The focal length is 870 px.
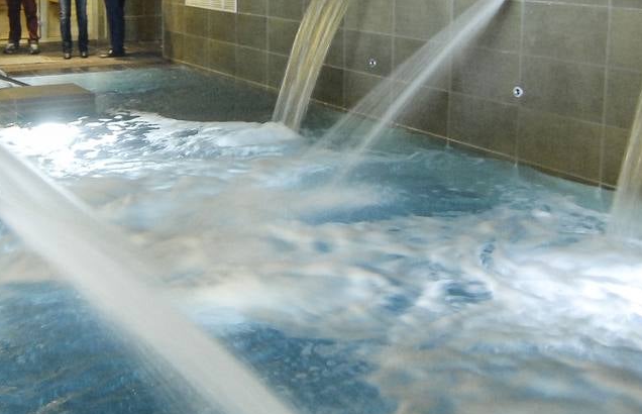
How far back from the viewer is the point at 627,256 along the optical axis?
4270mm

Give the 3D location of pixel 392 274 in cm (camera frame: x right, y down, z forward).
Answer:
(31, 29, 399)

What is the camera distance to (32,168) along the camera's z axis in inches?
212

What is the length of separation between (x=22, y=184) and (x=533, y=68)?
3224 mm

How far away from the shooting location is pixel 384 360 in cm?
322

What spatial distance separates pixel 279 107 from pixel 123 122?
142cm

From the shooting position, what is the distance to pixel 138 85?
8843 mm

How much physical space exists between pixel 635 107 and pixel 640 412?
2488 millimetres

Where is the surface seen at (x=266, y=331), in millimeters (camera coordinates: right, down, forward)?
(-215, 474, 3410)

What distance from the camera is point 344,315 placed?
3575 mm

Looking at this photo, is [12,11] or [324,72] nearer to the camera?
[324,72]

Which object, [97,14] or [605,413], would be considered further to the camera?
[97,14]

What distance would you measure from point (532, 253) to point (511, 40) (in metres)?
1.97

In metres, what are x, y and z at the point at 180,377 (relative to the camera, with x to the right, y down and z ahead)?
(-0.49, 0.58, 3.04)

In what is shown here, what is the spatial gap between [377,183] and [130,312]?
2233mm

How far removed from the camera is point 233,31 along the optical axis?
9075mm

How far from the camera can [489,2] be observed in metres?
5.81

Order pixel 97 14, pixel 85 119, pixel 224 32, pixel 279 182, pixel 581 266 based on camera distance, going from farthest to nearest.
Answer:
pixel 97 14 > pixel 224 32 > pixel 85 119 > pixel 279 182 > pixel 581 266

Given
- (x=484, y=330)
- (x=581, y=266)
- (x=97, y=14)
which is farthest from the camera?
(x=97, y=14)

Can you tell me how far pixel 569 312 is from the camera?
145 inches

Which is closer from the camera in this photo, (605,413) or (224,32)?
(605,413)

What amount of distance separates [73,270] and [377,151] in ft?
9.41

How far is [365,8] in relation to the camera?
697 centimetres
